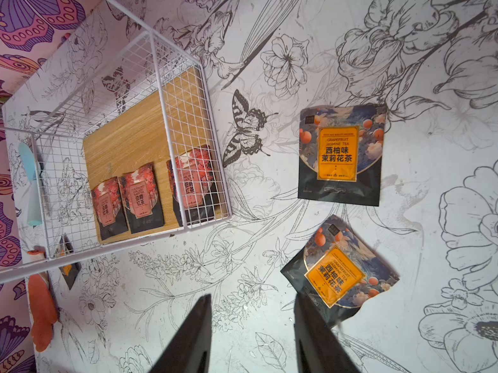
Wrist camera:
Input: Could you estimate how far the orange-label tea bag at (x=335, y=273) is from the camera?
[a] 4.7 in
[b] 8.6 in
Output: b
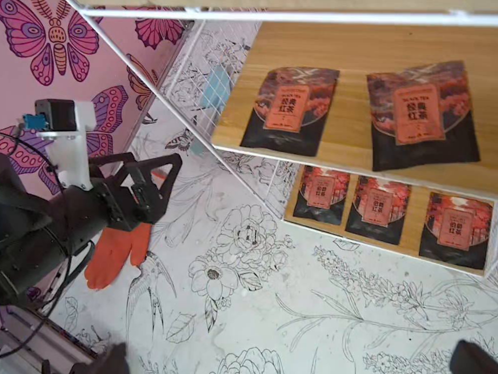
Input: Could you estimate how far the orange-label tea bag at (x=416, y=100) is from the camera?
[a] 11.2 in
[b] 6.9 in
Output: a
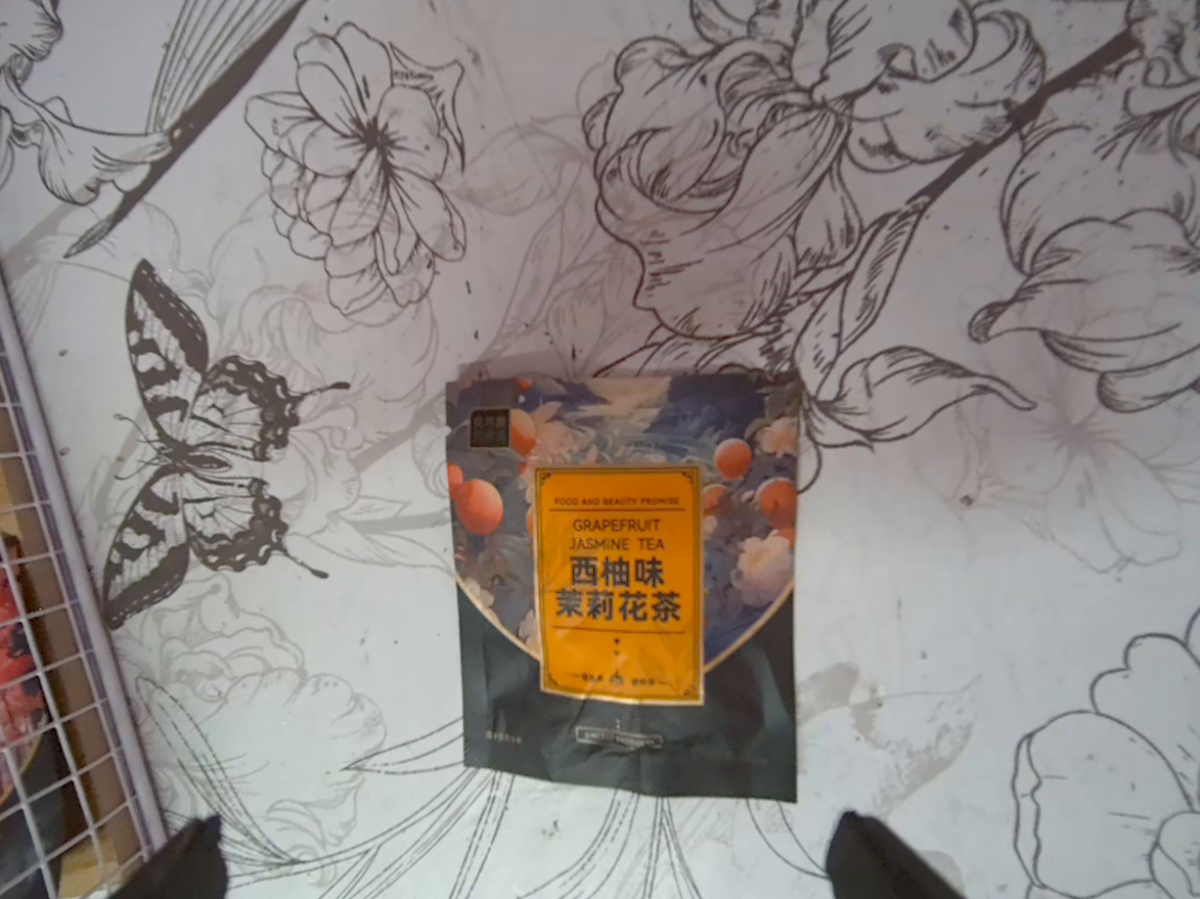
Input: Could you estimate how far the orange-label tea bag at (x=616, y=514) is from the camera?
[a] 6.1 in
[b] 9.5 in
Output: a
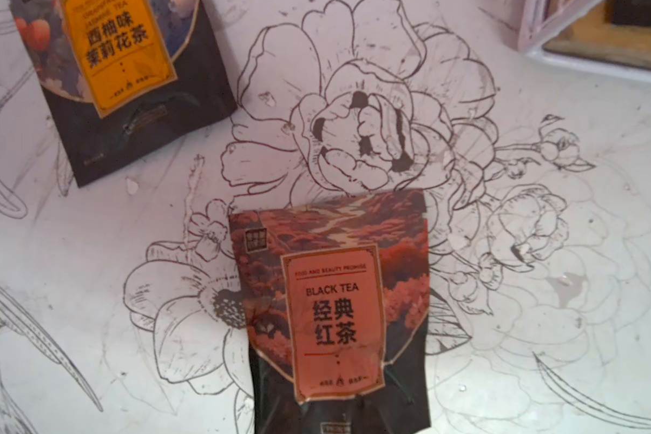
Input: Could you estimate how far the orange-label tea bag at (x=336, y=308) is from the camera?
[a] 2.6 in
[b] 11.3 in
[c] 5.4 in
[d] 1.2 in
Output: c
